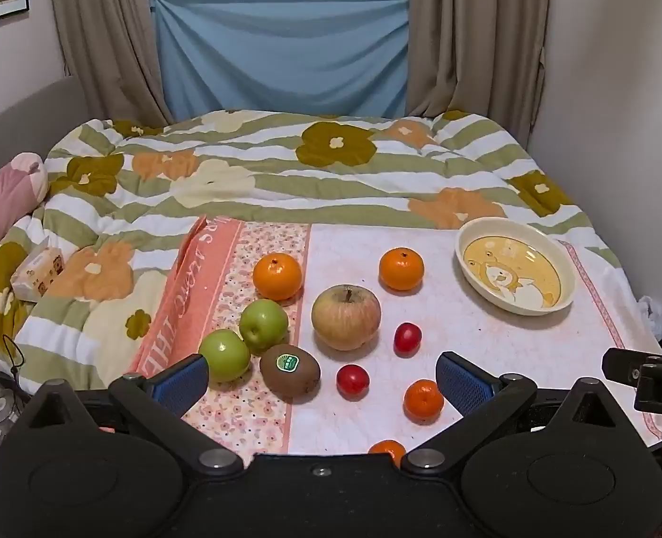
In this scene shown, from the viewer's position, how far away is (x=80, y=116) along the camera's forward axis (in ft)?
3.921

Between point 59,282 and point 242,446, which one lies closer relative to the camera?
point 242,446

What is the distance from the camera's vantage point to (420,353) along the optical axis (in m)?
0.385

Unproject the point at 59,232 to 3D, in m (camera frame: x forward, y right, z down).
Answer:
(0.756, -0.739, -0.104)

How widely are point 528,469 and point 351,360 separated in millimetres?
335

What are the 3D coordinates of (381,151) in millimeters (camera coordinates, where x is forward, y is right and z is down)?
(1035, 156, -358)

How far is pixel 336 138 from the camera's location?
1112 millimetres

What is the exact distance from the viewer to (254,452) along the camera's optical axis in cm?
29.6

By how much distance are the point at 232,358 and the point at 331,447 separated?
0.130 meters

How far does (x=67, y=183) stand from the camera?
86.5cm

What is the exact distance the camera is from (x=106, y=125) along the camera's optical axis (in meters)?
1.147

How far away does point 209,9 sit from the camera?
1.197m

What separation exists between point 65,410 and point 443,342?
388mm

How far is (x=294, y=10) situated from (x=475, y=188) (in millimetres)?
1107

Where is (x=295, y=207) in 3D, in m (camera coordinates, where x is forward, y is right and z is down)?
(0.920, -0.094, -0.163)

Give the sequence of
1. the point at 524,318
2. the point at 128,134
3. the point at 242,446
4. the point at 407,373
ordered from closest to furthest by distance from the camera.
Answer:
the point at 242,446
the point at 407,373
the point at 524,318
the point at 128,134

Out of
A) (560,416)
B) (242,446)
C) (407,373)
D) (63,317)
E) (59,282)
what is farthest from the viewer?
(59,282)

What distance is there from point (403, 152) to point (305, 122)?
387mm

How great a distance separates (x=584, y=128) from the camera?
103.8cm

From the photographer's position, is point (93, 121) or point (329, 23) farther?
point (329, 23)

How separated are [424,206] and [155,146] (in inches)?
37.38

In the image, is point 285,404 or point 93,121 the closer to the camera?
point 285,404

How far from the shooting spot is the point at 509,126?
4.756 ft
